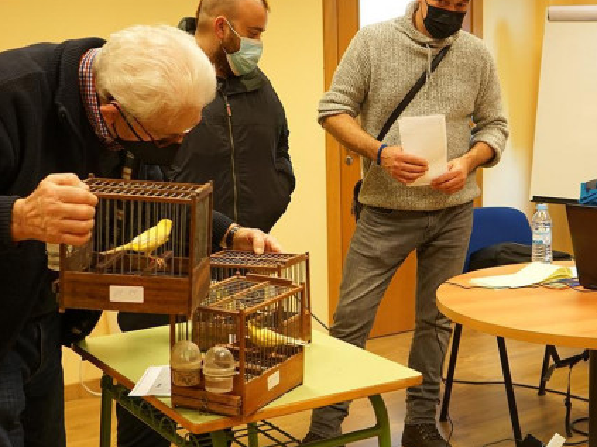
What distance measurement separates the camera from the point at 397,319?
5406mm

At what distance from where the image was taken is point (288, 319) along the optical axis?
2133 millimetres

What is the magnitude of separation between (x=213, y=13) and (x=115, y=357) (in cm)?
127

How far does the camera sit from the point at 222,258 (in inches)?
91.6

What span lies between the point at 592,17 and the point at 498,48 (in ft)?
1.79

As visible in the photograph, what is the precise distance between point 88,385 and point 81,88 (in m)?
2.84

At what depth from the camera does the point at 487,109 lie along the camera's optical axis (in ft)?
11.7

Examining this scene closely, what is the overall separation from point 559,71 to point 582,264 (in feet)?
9.50

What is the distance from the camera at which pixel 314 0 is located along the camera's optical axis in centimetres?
489

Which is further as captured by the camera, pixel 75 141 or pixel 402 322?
pixel 402 322

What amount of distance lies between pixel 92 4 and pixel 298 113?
111 centimetres

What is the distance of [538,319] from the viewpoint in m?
2.51

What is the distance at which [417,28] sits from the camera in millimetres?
3436

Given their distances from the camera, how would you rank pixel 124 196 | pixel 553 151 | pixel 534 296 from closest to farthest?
1. pixel 124 196
2. pixel 534 296
3. pixel 553 151

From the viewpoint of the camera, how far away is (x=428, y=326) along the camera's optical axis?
358 cm

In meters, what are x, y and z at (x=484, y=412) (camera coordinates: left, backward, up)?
(-0.76, -4.08, -0.77)

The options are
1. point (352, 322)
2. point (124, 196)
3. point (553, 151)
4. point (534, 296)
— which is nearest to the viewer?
point (124, 196)

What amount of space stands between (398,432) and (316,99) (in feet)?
5.84

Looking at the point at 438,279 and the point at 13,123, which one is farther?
the point at 438,279

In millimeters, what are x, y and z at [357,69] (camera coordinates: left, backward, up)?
(-201, -3432, 521)

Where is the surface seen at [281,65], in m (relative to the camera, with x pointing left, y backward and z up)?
(0.08, -4.84, 0.75)

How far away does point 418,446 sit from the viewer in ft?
11.8
